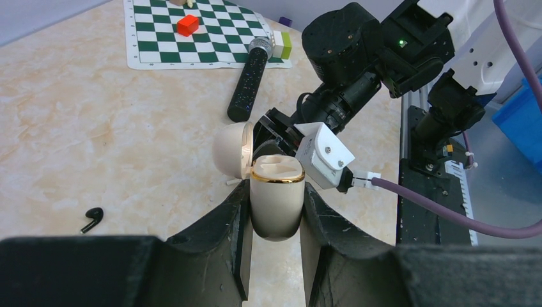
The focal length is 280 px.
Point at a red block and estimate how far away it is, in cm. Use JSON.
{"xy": [188, 23], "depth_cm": 59.5}
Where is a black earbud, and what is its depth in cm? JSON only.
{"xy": [94, 213], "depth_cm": 31.6}
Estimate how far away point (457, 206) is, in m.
0.47
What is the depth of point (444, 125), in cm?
50.0
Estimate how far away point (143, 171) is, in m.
0.38
